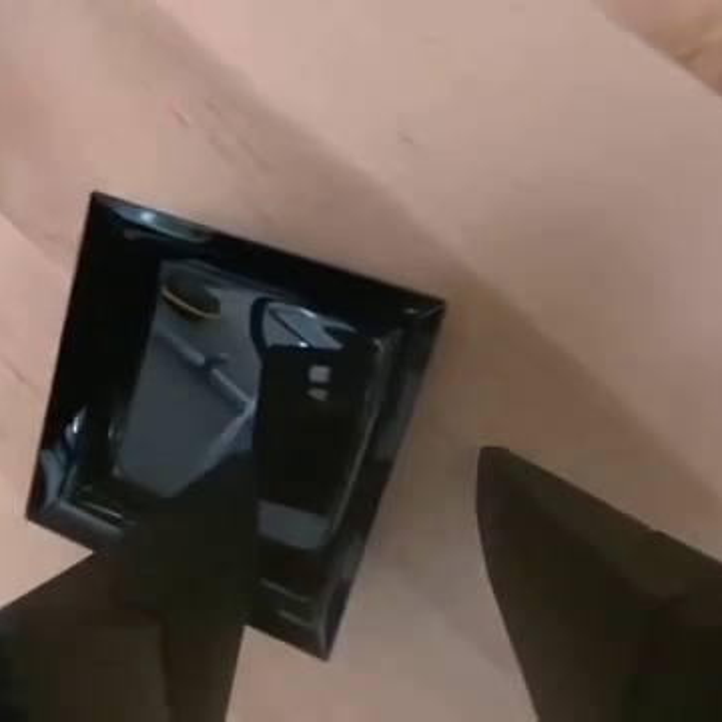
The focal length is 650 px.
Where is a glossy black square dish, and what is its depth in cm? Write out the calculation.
Pixel: (243, 353)
Opposite edges: (56, 370), (385, 479)
Apparent size = sqrt((385 - 56)^2 + (479 - 370)^2) = 347 px
Physical size ≈ 6.1 cm
Depth = focal length * physical size / apparent size = 650 * 6.1 / 347 = 11.4 cm
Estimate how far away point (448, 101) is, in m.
0.103
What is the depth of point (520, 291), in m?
0.104
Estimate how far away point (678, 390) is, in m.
0.098
